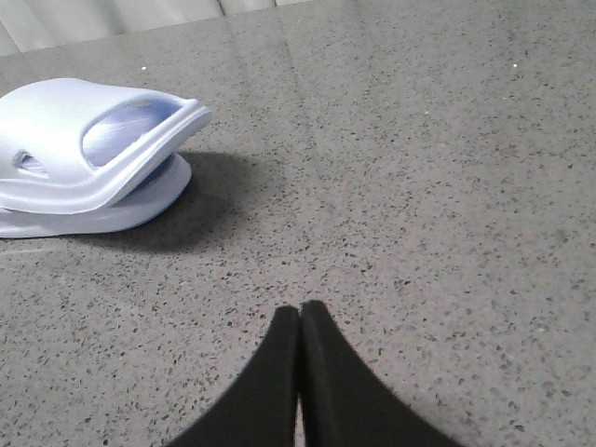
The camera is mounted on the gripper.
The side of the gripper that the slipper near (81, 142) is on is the left.
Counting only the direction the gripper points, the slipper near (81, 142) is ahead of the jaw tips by 0.140 m.
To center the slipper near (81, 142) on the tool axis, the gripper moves 0.113 m left and 0.022 m up.
